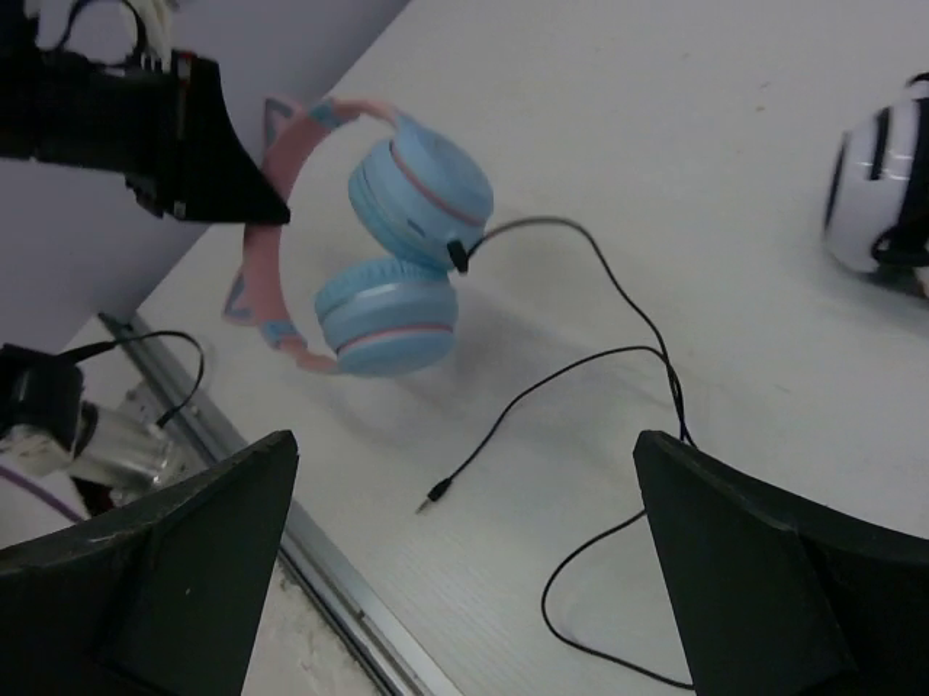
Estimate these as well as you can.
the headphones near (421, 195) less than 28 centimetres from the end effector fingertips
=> yes
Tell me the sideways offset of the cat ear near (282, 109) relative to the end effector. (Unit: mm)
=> From here, 129 millimetres to the left.
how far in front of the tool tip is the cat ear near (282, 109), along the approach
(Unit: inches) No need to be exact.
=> Approx. 12 inches.
